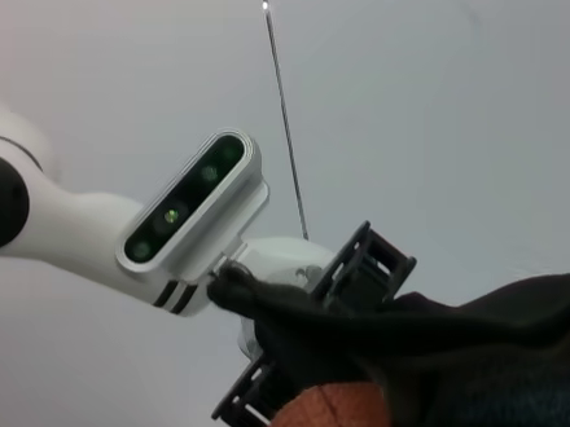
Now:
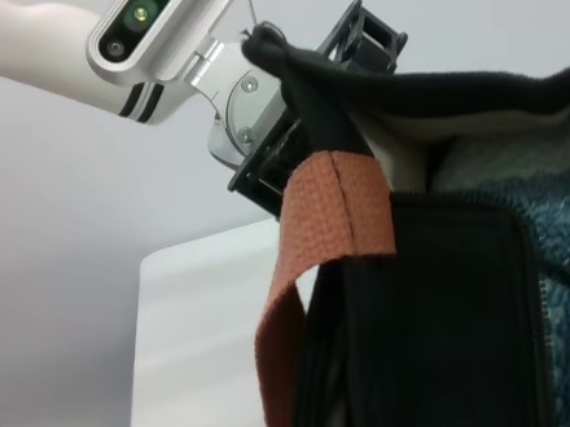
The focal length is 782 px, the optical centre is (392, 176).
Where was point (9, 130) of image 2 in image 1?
[49, 316]
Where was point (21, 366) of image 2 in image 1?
out of view
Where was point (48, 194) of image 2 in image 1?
[77, 385]
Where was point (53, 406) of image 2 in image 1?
out of view
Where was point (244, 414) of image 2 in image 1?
out of view
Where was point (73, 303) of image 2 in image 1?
out of view
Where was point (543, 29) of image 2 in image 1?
out of view
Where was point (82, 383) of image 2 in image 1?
out of view
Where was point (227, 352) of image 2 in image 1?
out of view
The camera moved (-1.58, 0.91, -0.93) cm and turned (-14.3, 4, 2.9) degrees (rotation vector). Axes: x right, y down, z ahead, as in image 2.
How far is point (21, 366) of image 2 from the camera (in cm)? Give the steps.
Same point in image 1: out of view, so can't triangulate
Estimated depth ≈ 89.8 cm
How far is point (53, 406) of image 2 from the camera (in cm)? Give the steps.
Same point in image 1: out of view, so can't triangulate
Estimated depth ≈ 92.2 cm
